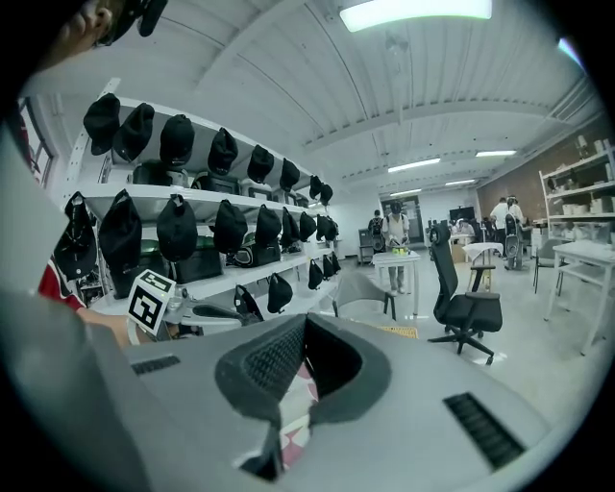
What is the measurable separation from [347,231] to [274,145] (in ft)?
11.619

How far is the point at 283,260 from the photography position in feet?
3.524

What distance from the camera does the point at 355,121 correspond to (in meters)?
1.810

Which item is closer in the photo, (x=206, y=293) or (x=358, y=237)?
(x=206, y=293)

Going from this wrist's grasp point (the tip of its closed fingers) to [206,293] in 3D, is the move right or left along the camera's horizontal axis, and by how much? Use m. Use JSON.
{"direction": "left", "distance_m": 0.417}

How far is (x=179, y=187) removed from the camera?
0.459 m

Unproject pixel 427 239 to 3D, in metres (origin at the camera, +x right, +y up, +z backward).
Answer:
(4.206, 0.142, -4.219)

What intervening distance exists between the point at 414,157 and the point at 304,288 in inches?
160.28

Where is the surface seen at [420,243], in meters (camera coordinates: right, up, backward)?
(4.000, 0.007, -4.347)

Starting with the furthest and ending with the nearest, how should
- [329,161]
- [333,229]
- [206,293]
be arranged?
1. [329,161]
2. [333,229]
3. [206,293]

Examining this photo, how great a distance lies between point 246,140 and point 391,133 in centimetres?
268.5

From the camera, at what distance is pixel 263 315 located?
1027mm

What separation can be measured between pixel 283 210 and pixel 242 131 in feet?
5.889

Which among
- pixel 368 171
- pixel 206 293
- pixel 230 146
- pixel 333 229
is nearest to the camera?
pixel 206 293

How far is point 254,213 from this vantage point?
106.5cm

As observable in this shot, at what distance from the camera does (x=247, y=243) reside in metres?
0.951

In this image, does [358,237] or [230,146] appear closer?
[230,146]

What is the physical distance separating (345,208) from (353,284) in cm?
391.3

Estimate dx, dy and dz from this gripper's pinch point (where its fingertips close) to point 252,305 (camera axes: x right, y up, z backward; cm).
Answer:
(-27.2, -26.0, -57.3)

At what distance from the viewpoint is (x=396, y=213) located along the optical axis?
2.123 m

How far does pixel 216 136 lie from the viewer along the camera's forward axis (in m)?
0.547

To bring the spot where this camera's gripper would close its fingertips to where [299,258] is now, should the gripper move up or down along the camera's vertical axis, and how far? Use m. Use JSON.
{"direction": "down", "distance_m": 0.067}

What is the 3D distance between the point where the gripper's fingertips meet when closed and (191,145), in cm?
78.3

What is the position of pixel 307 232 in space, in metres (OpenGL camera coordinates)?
(0.008, 0.095, -1.159)

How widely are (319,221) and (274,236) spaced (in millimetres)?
674

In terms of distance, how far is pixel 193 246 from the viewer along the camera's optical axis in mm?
487

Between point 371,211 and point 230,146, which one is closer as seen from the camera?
point 230,146
